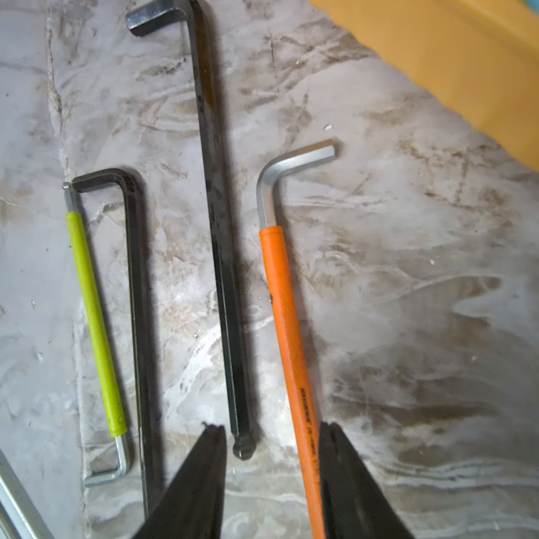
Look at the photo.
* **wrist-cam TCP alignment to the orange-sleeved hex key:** right: 1.9 cm; up: 6.8 cm
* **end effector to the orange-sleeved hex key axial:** 8.7 cm
